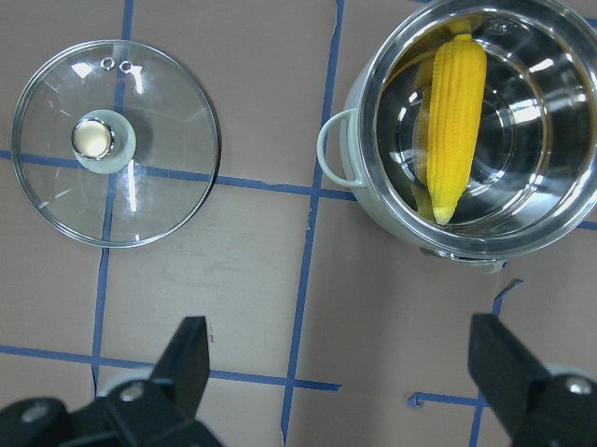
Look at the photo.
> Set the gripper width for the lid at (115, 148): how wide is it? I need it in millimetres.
Probably around 239 millimetres.
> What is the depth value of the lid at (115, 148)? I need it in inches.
About 18.0 inches from the camera.
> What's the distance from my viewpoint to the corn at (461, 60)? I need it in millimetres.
I'd say 421 millimetres.
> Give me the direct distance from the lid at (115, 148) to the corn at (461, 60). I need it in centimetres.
I'd say 36.1 centimetres.
